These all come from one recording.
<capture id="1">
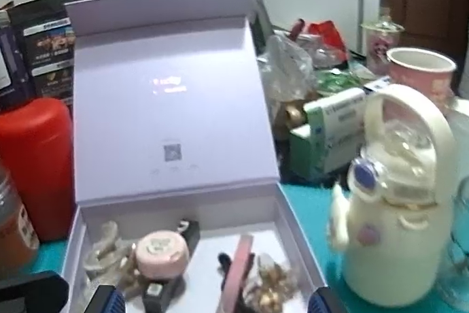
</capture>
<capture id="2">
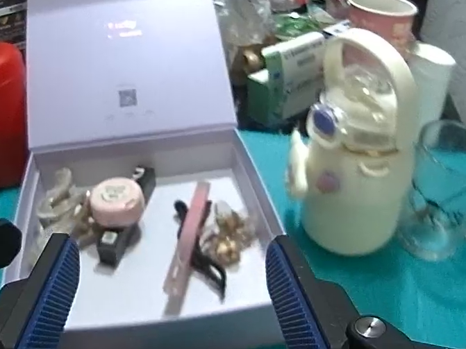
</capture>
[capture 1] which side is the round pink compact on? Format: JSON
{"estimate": "left"}
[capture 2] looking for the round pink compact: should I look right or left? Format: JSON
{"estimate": "left"}
